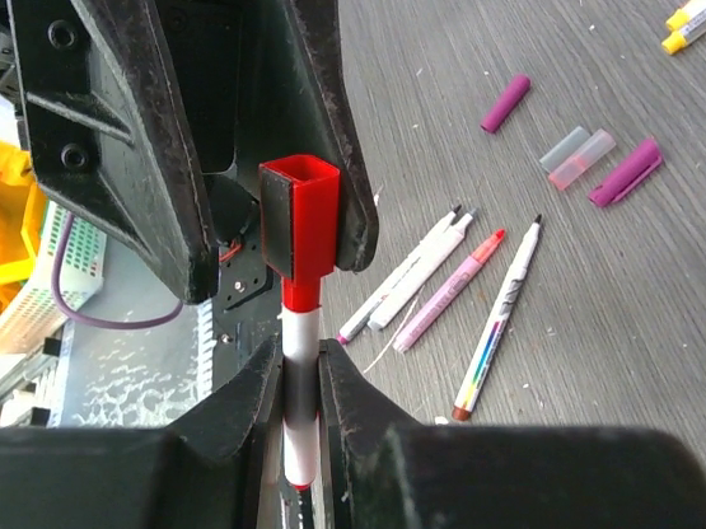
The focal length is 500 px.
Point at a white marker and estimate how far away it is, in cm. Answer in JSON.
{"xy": [435, 253], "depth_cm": 34.6}
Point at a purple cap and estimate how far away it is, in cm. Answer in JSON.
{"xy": [634, 171], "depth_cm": 27.0}
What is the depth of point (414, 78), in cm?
43.0
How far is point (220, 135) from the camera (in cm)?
15.9
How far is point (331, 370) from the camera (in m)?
0.111
